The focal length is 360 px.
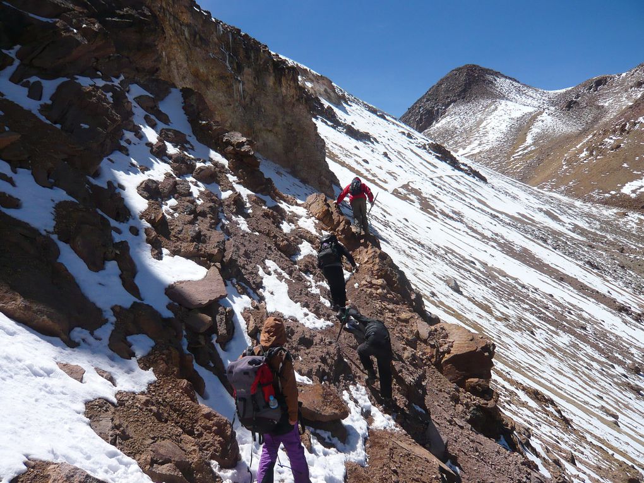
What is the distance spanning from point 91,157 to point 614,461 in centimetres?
1478

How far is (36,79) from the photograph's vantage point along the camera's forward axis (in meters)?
6.71

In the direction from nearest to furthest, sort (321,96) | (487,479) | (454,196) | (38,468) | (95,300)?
1. (38,468)
2. (95,300)
3. (487,479)
4. (454,196)
5. (321,96)

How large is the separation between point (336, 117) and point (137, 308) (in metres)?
42.1

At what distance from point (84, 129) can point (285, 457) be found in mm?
6651

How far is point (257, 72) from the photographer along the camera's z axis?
50.8 feet

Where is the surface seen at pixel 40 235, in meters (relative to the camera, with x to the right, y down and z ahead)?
(-3.63, -0.08, 4.66)

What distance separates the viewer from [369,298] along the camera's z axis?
9.08m

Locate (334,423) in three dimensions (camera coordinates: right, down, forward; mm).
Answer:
(182, 2687, 5355)

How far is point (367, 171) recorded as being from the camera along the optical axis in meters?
31.9

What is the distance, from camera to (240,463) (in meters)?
4.16

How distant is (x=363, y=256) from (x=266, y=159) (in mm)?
7024

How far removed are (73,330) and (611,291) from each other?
115 feet

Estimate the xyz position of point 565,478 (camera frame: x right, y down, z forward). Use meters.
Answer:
(5.18, 5.04, 7.72)

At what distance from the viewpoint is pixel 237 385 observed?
12.1 ft

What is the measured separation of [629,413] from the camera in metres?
14.1

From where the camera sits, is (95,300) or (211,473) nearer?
(211,473)

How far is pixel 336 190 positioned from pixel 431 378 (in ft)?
42.3

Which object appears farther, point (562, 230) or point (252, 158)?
point (562, 230)

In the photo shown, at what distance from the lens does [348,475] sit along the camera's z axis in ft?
15.8

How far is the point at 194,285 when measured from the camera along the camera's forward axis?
5797mm

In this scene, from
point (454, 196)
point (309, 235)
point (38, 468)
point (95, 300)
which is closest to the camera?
point (38, 468)

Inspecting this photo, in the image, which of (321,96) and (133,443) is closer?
(133,443)
